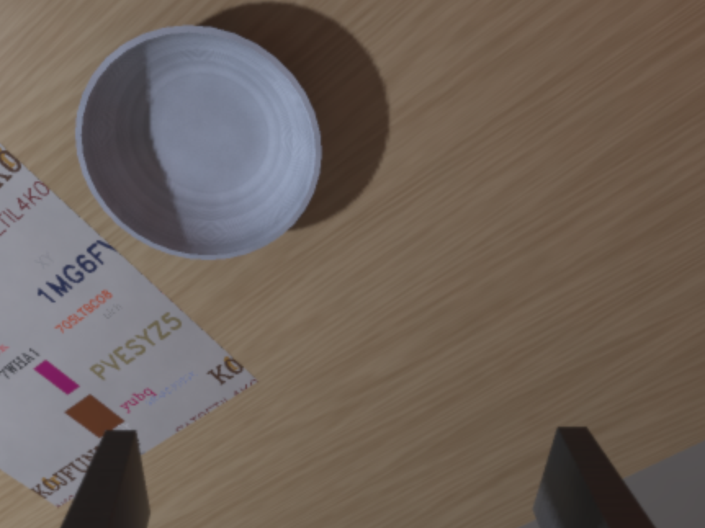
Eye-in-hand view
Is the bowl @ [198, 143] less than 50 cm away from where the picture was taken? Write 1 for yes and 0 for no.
1

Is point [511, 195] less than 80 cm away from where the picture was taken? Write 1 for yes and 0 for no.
1

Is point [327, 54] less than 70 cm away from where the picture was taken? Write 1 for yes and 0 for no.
1

